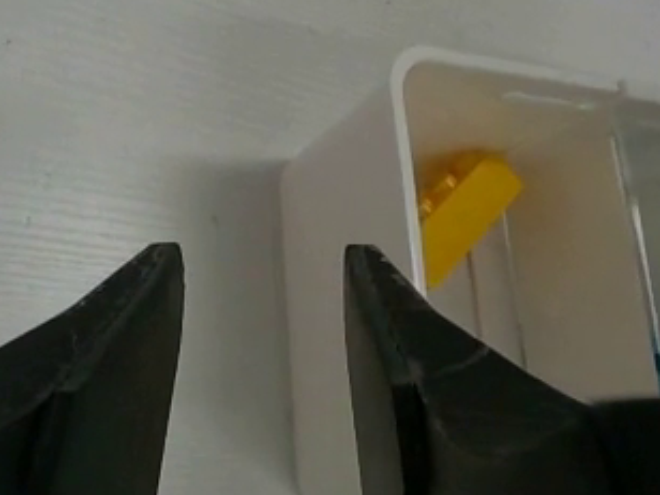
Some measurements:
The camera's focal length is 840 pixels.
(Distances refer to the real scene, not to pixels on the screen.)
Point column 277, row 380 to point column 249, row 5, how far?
About 14.3 centimetres

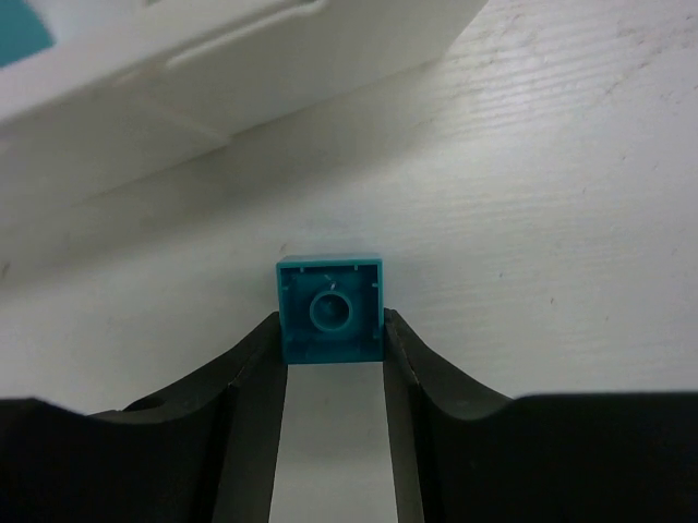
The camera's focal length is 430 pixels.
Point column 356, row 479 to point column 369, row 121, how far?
About 13.6 centimetres

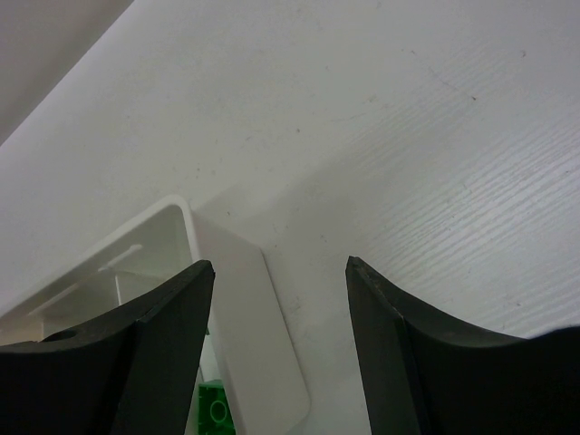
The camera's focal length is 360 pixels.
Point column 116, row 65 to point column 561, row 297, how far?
About 48.9 centimetres

